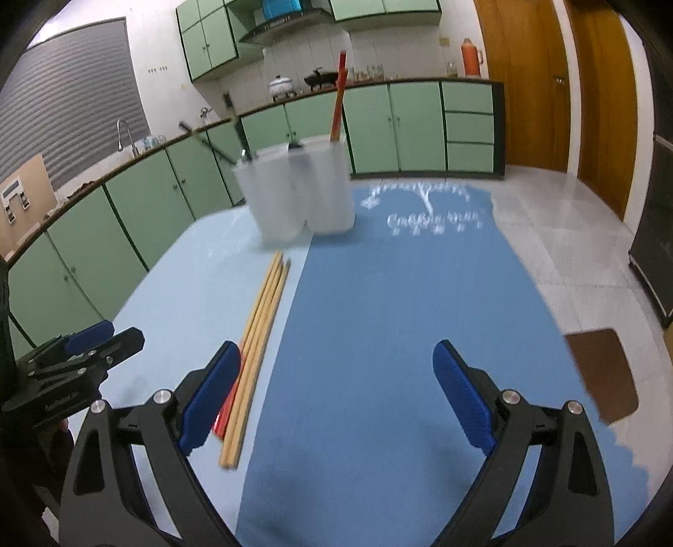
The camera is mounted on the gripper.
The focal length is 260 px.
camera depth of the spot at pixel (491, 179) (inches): 64.1
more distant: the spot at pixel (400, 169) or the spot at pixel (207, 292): spot at pixel (400, 169)
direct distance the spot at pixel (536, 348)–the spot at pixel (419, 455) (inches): 5.0
